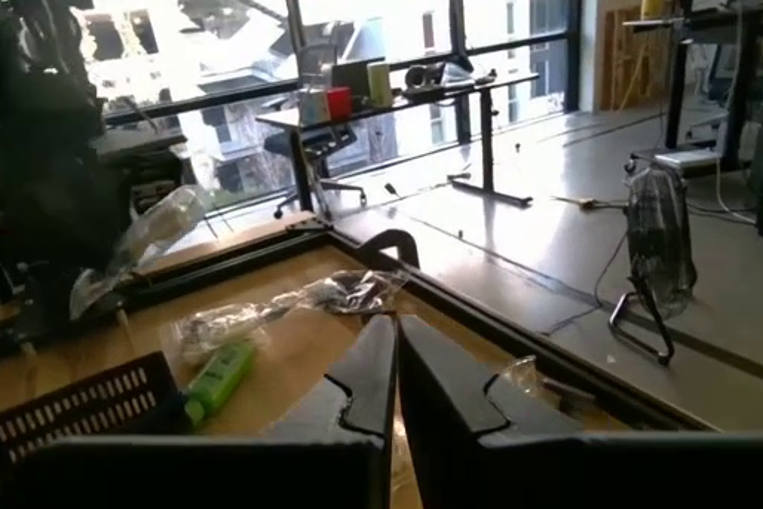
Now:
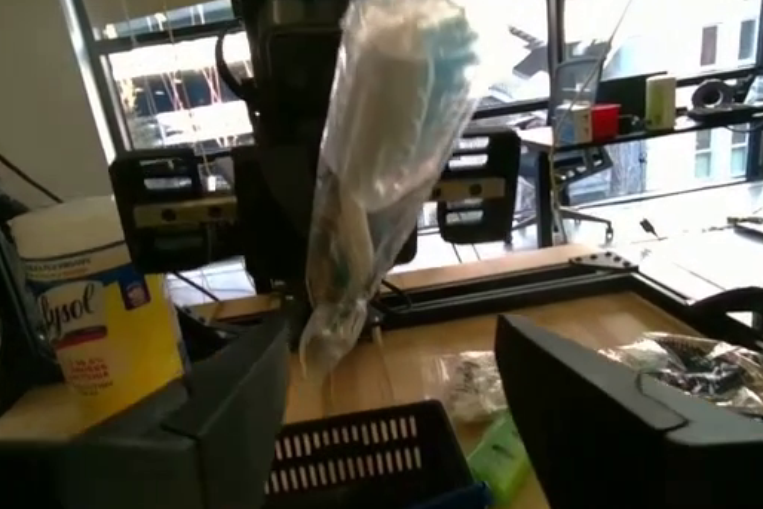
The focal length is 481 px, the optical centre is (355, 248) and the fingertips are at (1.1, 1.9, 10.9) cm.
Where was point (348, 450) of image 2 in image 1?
[89, 409]
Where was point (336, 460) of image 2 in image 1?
[80, 420]
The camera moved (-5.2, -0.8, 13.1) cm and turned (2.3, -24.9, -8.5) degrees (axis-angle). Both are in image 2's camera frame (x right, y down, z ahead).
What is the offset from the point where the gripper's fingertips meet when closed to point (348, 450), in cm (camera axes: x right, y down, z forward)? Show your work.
In image 1: (89, 409)
Lens distortion: small
With the camera's turn undone = (89, 409) rotated by (-2.3, 24.9, 8.5) degrees = (300, 386)
Parallax in y = 386 - 450 = -64 px
Pixels from centre = 386 - 248 = 138 px
Depth = (focal length * move down - pixels from centre * move ahead) / parallax = (481 * (-0.8) - 138 * 13.1) / (-64) = (-384.8 - 1807.8) / (-64) = -2192.6 / (-64) = 34.3 cm
Right of the camera ~ -0.5 cm
Down from the camera ~ 14.6 cm
From the fingertips = (right, down, depth) - fingertips = (-0.5, 14.6, 34.3) - (1.1, 1.9, 10.9) = (-1.6, 12.7, 23.4) cm
Would the fingertips close on that exact spot? no
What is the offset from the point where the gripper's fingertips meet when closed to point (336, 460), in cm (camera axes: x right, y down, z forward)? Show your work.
In image 1: (80, 420)
Lens distortion: small
With the camera's turn undone = (80, 420) rotated by (-2.3, 24.9, 8.5) degrees = (292, 394)
Parallax in y = 394 - 460 = -66 px
Pixels from centre = 394 - 248 = 146 px
Depth = (focal length * move down - pixels from centre * move ahead) / parallax = (481 * (-0.8) - 146 * 13.1) / (-66) = (-384.8 - 1912.6) / (-66) = -2297.4 / (-66) = 34.8 cm
Right of the camera ~ -1.4 cm
Down from the camera ~ 15.5 cm
From the fingertips = (right, down, depth) - fingertips = (-1.4, 15.5, 34.8) - (1.1, 1.9, 10.9) = (-2.5, 13.6, 23.9) cm
Would the fingertips close on that exact spot? no
